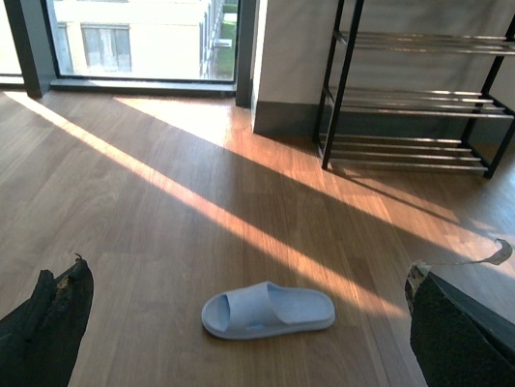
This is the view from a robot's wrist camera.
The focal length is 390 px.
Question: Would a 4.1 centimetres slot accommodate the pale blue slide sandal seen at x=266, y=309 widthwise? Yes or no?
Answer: No.

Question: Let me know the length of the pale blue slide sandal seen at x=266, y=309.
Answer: 23 centimetres.

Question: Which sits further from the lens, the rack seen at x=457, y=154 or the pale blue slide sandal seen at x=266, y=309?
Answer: The rack.

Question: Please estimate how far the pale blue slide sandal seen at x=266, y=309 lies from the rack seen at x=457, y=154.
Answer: 95 centimetres.

